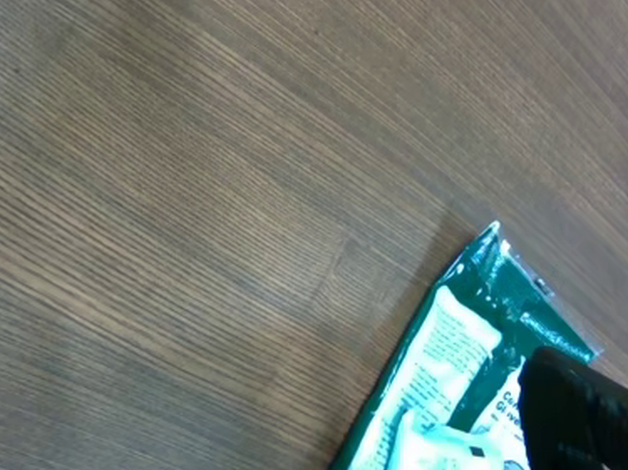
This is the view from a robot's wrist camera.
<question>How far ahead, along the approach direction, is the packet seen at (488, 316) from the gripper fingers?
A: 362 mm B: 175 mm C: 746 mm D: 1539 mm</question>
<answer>B: 175 mm</answer>
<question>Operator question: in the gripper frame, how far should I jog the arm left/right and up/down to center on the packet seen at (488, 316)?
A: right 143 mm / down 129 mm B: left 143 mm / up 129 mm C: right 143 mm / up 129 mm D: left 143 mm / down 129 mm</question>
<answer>A: right 143 mm / down 129 mm</answer>
